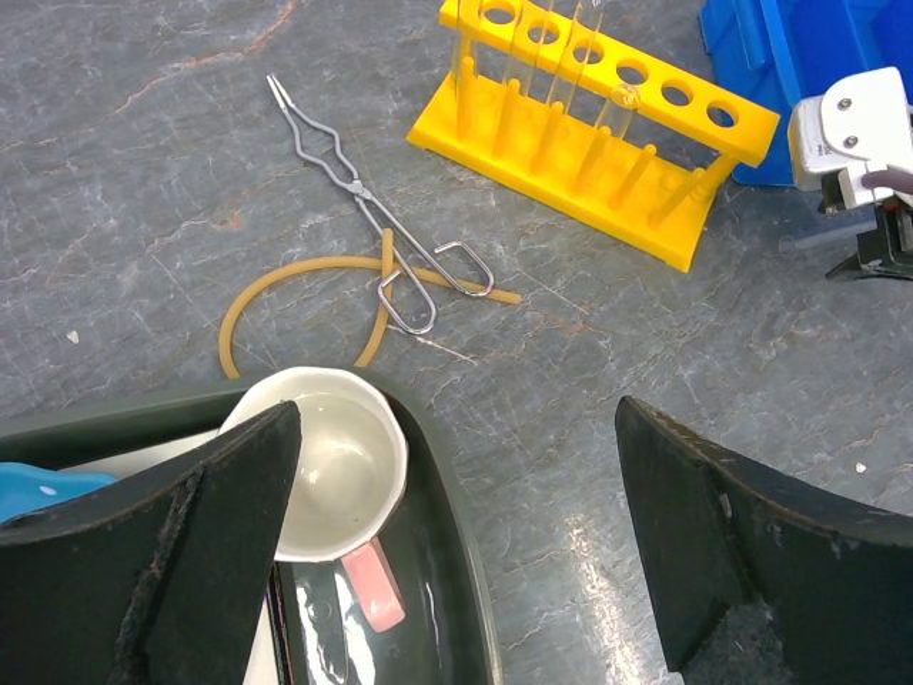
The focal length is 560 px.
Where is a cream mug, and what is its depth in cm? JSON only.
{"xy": [350, 477], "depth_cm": 24.3}
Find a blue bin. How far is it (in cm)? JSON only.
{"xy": [778, 50], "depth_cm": 38.8}
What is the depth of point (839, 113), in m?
0.27
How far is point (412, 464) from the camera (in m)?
0.32
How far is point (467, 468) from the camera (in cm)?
35.7
